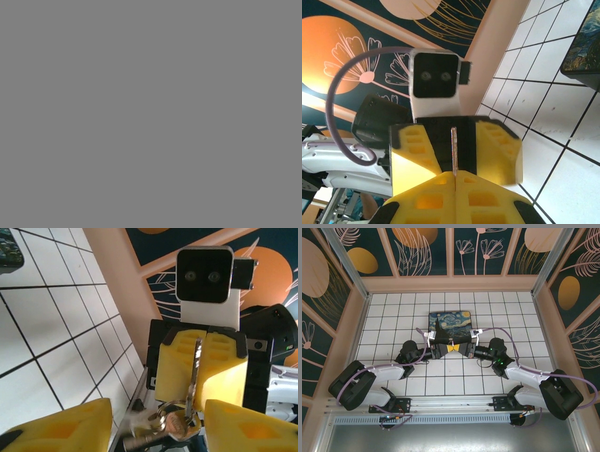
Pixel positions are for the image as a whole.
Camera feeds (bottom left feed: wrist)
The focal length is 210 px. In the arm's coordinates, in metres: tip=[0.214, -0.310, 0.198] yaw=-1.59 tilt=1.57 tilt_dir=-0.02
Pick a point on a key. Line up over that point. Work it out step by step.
Key: pixel (196, 358)
Where the gripper would land: (158, 409)
Gap right in the image ≈ -0.002 m
Gap up in the image ≈ 0.023 m
Image right, in the arm's axes = (cos(yaw), sin(yaw)) = (cos(-1.59), sin(-1.59)) = (-0.019, -1.000)
Image up, in the arm's axes = (-sin(yaw), cos(yaw)) = (1.000, -0.019)
Move = gap right × image right + gap up × image up = -0.002 × (-0.019, -1.000) + 0.023 × (1.000, -0.019) = (0.023, 0.002) m
Goal = tip + move = (0.214, -0.310) + (0.023, 0.002) = (0.237, -0.308) m
Length of the move = √(0.023² + 0.002²) = 0.023 m
Lined up already (within 0.02 m)? 0.023 ≥ 0.02, so no
